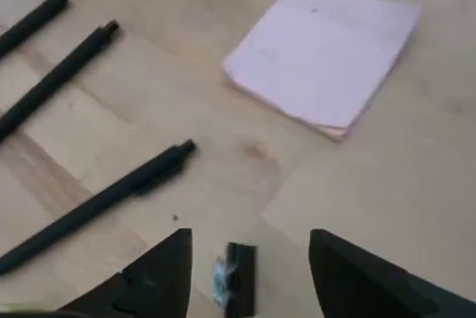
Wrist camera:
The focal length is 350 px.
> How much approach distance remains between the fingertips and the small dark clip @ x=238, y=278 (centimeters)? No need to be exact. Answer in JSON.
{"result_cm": 4}
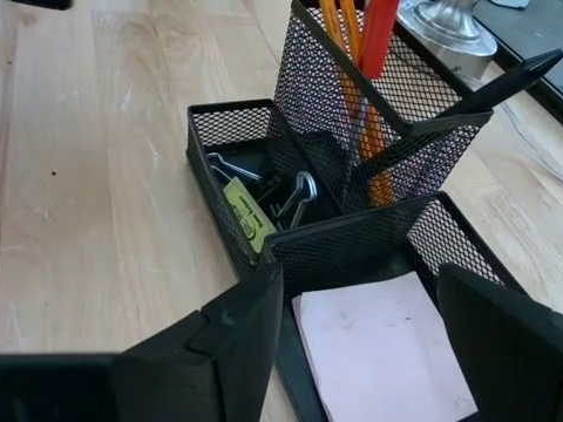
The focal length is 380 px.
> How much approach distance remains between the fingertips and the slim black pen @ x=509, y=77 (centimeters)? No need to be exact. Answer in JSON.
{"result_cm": 5}
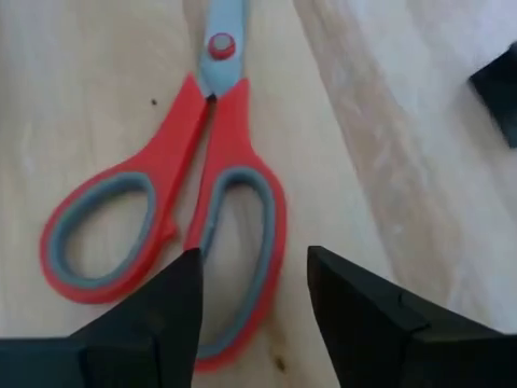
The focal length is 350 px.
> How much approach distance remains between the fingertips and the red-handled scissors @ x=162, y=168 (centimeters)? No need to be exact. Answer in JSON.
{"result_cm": 2}
